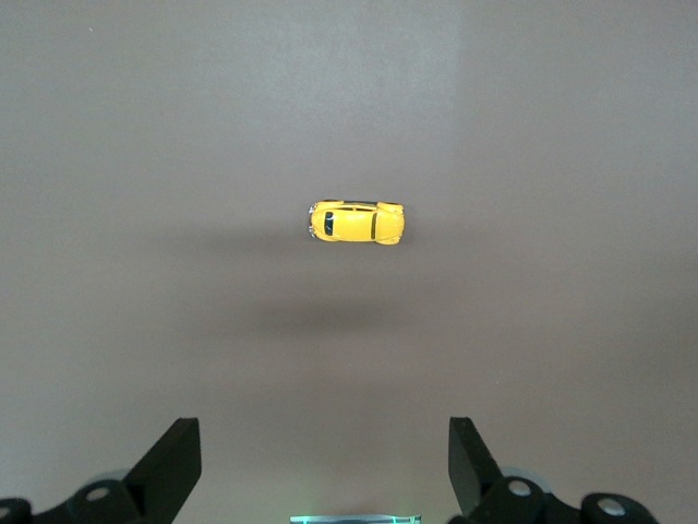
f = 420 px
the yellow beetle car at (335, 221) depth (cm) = 46.3
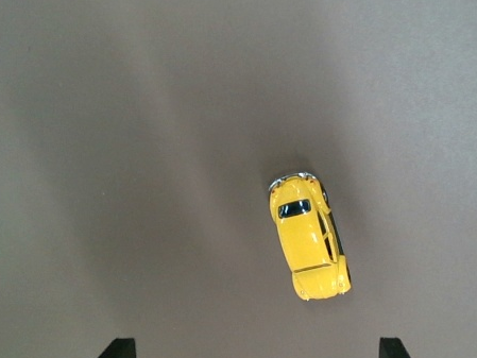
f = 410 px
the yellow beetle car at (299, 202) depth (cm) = 31.7
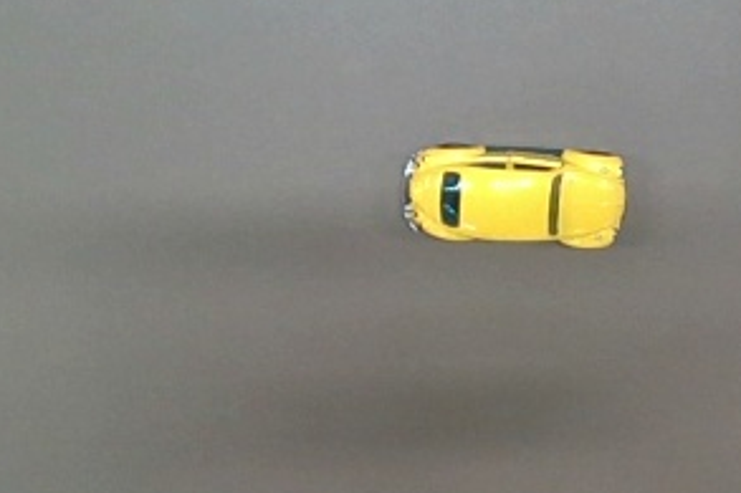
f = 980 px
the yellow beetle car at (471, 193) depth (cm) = 46.3
